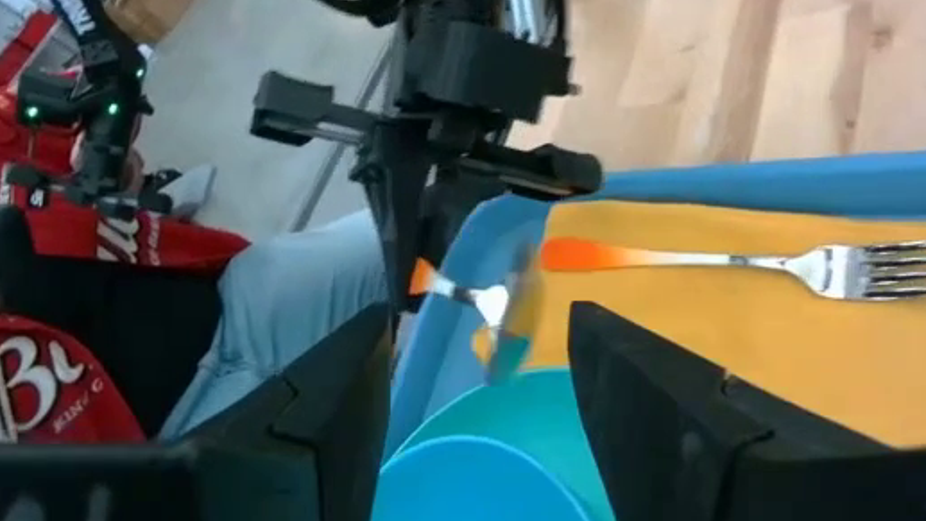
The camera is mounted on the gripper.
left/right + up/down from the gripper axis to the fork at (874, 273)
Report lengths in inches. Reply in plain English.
The sideways and vertical offset from the gripper's axis to the fork at (874, 273) is 7.2 in right and 1.9 in down.
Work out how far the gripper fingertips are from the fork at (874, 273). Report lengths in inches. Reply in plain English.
Close to 9.0 in.
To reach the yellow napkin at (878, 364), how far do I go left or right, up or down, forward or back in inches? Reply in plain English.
The yellow napkin at (878, 364) is 6.9 in right, 3.1 in down and 4.1 in forward.
